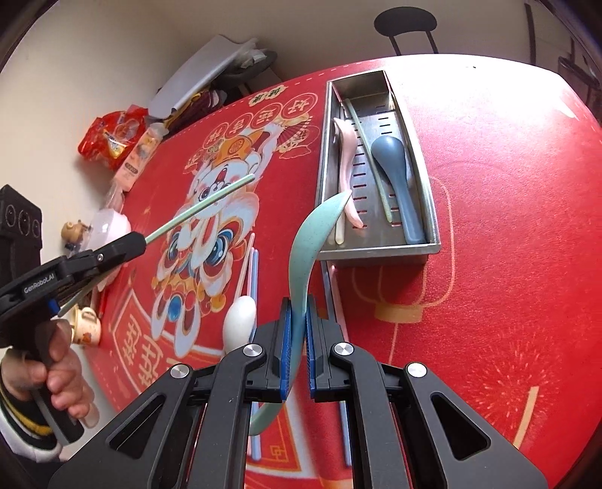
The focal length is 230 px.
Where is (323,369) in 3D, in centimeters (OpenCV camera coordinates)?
(0.9, 4.1, 7.2)

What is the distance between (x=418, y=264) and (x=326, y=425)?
0.507ft

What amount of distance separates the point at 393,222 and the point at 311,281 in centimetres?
9.3

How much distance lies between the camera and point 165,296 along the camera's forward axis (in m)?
0.312

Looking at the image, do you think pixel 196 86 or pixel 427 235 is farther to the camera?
pixel 196 86

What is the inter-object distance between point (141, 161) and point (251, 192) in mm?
691

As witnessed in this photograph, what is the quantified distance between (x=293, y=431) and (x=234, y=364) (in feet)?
0.497

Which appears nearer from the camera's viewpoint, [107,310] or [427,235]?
[427,235]

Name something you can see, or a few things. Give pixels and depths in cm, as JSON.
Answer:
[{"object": "metal tray", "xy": [376, 251], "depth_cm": 15.3}, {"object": "cream chopstick", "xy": [339, 233], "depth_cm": 21.0}, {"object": "dark blue spoon", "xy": [393, 166], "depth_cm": 20.2}, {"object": "blue chopstick", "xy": [254, 271], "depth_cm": 24.5}, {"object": "white spoon", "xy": [241, 320], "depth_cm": 20.9}, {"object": "pink spoon", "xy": [348, 166], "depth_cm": 22.8}]

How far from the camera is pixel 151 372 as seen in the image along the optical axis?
0.267m

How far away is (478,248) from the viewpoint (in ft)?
0.494

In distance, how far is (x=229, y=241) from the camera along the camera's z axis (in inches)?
11.37

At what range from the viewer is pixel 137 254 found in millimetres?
147

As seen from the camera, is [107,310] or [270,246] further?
[107,310]

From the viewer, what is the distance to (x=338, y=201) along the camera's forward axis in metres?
0.110

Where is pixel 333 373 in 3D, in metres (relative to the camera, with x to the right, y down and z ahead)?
(0.012, 0.042, 0.071)

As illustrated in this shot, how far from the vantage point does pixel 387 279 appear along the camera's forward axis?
18.1cm

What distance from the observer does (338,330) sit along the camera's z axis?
9.3 centimetres
